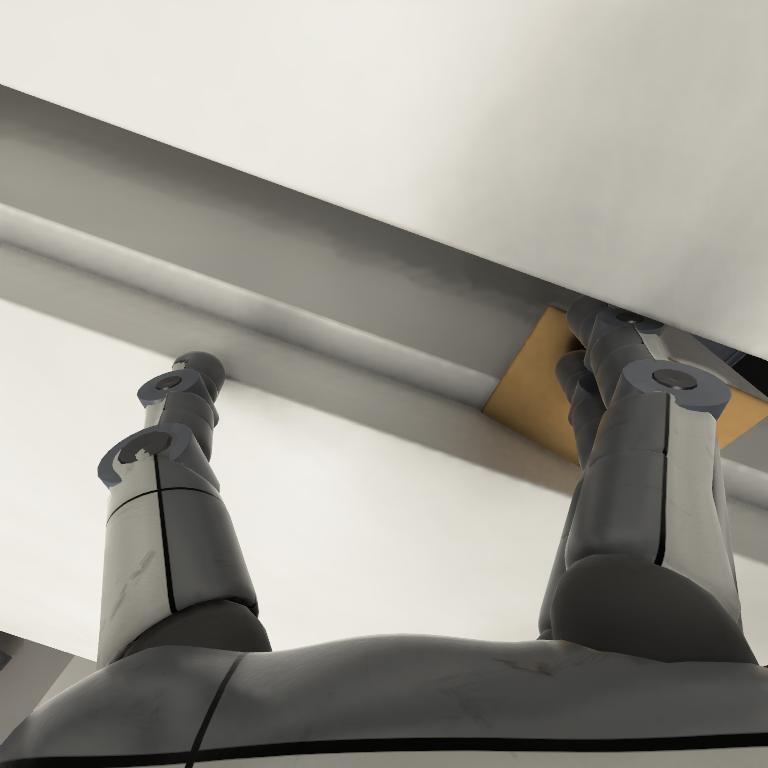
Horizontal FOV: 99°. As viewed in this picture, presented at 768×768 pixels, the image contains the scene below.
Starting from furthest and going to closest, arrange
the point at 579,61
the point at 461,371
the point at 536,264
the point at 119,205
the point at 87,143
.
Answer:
1. the point at 87,143
2. the point at 119,205
3. the point at 461,371
4. the point at 536,264
5. the point at 579,61

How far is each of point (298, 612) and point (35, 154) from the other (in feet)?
1.270

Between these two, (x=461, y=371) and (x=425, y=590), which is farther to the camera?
(x=425, y=590)

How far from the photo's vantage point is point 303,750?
0.078 feet

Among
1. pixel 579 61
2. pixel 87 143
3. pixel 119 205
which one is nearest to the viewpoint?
pixel 579 61

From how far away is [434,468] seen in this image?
5.77 inches

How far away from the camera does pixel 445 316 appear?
7.88 inches

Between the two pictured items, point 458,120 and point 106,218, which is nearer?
point 458,120

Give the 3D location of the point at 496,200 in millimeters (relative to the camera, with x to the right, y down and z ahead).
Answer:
(26, -42, 75)

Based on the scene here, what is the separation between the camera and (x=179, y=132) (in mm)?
79

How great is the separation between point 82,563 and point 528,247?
1.490 ft

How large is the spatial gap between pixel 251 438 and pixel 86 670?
1151 millimetres

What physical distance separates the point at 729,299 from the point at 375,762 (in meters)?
0.110

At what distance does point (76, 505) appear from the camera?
241 millimetres

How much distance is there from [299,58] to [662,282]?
0.312ft

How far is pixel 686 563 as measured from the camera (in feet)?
0.127

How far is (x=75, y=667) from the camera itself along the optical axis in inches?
31.71

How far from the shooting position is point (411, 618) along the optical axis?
0.248 m

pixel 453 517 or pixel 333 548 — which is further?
pixel 333 548

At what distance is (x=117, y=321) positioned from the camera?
0.146 meters

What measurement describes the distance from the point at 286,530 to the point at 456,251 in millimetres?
290

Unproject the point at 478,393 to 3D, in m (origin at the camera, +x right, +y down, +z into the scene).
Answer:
(0.048, 0.005, 0.167)

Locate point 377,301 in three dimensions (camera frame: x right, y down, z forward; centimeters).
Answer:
(-0.4, -4.8, 18.9)
